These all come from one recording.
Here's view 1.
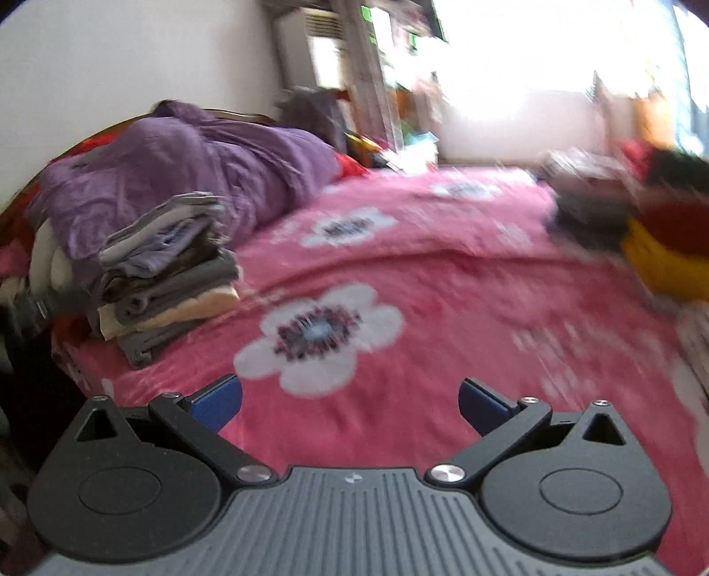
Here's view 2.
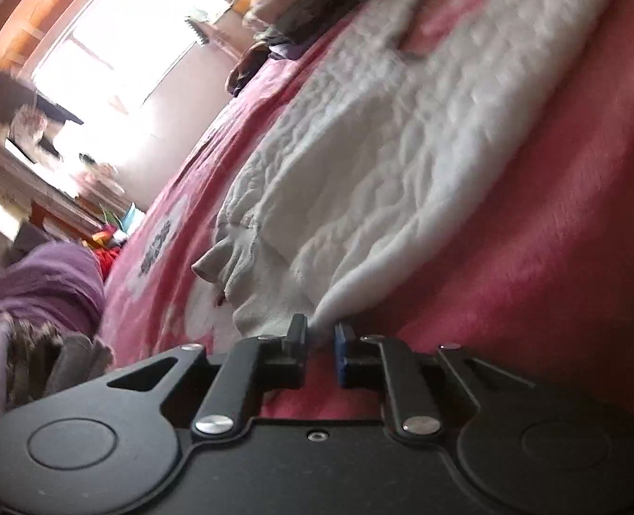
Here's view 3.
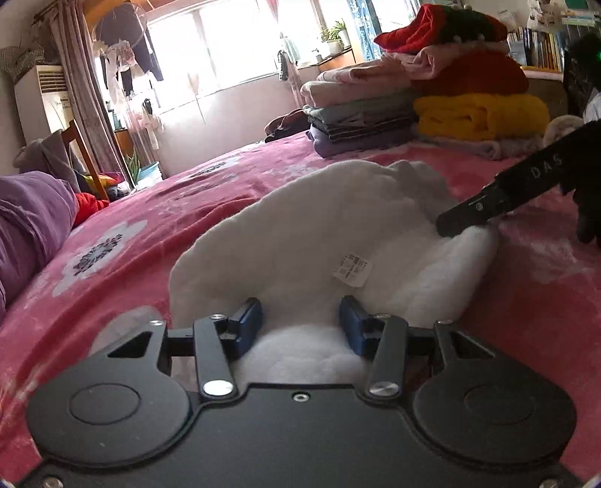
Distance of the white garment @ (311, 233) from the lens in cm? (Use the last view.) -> 16.9
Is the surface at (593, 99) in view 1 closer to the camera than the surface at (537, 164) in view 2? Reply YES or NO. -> NO
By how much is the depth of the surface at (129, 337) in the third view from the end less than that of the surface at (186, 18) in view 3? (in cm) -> 183.1
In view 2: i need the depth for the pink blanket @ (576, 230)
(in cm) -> 10.0
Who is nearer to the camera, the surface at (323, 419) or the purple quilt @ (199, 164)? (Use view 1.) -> surface at (323, 419)
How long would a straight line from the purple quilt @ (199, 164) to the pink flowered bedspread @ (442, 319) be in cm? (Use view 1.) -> 62.8
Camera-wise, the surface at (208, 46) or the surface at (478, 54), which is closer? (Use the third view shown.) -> surface at (478, 54)
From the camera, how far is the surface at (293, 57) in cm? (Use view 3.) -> 277.0
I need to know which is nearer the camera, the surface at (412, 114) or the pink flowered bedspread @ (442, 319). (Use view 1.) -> pink flowered bedspread @ (442, 319)
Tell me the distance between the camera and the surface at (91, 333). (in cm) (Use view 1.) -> 55.6
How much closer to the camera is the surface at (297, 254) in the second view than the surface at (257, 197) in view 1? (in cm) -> 60.9
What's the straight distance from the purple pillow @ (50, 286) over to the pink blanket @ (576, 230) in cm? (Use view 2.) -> 84.2
